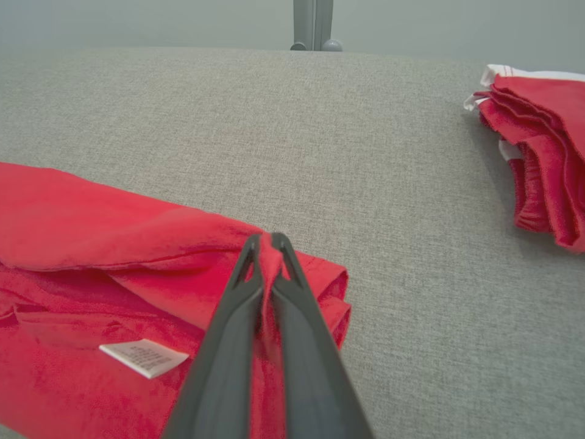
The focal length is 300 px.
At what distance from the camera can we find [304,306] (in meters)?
0.073

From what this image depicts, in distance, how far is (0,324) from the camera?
156 mm

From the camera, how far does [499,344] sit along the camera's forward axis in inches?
6.64

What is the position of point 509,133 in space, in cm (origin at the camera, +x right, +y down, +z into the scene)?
(14.1, -5.6, 21.0)

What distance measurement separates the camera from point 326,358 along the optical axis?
0.062 m

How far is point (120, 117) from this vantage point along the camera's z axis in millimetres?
270

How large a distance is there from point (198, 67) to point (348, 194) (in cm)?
24.0

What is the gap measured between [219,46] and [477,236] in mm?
655

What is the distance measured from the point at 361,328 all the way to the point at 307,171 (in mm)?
117

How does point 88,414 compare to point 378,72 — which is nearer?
point 88,414

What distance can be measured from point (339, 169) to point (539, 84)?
0.154 meters

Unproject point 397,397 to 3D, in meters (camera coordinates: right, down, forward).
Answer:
(0.052, 0.089, 0.155)

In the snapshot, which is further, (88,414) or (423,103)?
(423,103)

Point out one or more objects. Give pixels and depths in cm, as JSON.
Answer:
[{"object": "garment", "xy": [67, 219], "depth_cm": 17.3}, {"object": "white label", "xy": [142, 356], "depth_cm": 12.3}]

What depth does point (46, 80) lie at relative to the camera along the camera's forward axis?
324 mm

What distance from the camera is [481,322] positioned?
0.174 metres

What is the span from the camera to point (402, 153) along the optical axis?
0.793ft

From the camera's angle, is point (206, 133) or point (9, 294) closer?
point (9, 294)
